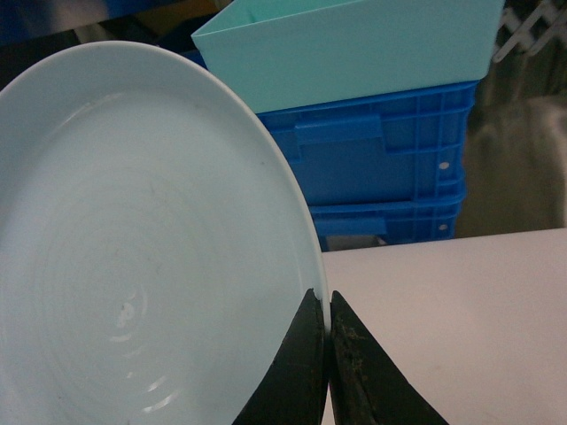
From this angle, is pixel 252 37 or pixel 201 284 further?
pixel 252 37

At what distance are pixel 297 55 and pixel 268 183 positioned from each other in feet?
1.03

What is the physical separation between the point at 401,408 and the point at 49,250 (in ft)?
0.48

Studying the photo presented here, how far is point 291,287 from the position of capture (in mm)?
108

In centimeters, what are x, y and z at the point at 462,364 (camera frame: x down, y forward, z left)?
(14.8, 36.5, -17.8)

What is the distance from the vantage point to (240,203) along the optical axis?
11.7 cm

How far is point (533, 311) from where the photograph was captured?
392mm

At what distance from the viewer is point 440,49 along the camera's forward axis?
355mm

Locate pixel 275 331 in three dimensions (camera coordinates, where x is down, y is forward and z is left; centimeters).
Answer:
(3.4, 11.1, 0.4)

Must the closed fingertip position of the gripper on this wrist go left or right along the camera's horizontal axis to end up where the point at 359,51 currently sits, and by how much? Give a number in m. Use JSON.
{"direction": "right", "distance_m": 0.063}

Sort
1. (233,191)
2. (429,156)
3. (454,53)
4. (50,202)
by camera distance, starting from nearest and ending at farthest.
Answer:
(233,191), (50,202), (454,53), (429,156)

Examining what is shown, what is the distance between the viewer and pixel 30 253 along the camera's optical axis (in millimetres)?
149

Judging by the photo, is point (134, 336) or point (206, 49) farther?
point (206, 49)

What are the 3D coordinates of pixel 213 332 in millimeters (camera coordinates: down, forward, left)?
(38, 121, 25)

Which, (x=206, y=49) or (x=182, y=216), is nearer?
(x=182, y=216)

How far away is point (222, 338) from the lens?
119 millimetres

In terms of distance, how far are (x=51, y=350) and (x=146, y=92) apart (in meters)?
0.11

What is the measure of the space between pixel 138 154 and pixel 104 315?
6.4cm

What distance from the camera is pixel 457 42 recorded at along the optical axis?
0.35 m

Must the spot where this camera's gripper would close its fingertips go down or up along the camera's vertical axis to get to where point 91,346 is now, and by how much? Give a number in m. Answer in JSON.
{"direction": "down", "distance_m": 0.027}

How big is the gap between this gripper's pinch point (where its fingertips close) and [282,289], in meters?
0.01

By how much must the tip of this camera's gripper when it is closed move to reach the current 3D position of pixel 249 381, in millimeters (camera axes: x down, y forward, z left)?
(28, 12, 22)

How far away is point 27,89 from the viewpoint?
13.1 centimetres

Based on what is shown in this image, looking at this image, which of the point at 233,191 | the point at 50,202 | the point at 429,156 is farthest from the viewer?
the point at 429,156

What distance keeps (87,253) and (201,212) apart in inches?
2.18

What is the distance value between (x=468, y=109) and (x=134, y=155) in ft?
1.26

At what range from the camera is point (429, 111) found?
40.3 cm
